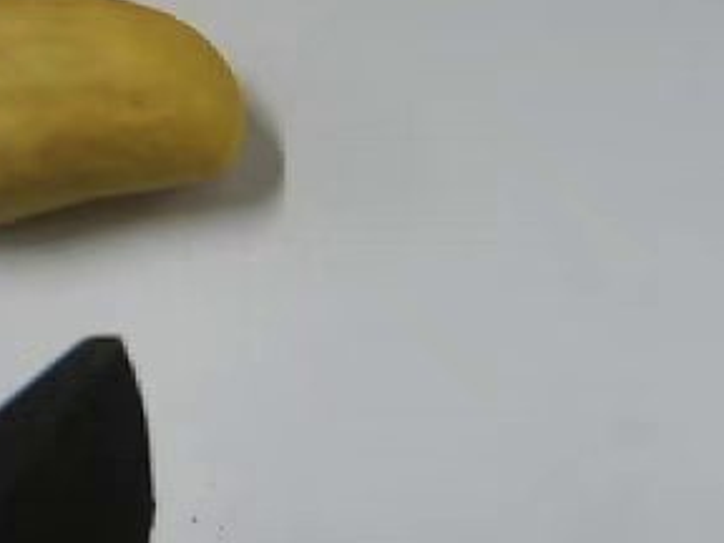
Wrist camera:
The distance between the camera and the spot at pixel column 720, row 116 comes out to 34.6 centimeters.
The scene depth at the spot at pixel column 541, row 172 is 34.5 centimeters.
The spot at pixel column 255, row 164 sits 35.2 centimeters from the camera.
